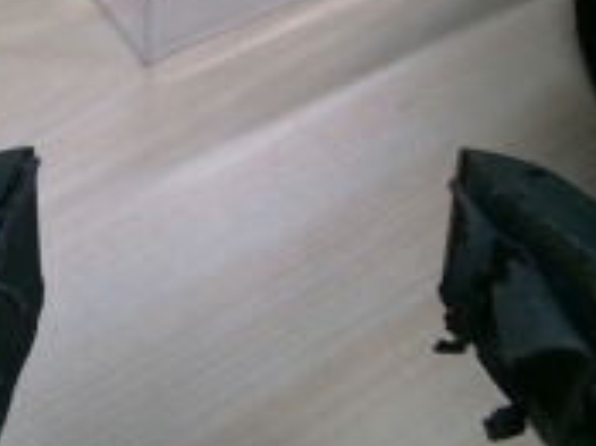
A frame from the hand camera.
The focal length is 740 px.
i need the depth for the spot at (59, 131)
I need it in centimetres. approx. 18.8 centimetres
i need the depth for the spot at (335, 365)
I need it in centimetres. approx. 16.9 centimetres
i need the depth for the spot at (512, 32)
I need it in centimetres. approx. 23.1 centimetres
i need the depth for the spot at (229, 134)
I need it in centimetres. approx. 19.6 centimetres
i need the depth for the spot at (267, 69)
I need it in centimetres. approx. 20.9 centimetres
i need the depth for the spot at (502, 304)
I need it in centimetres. approx. 9.4 centimetres
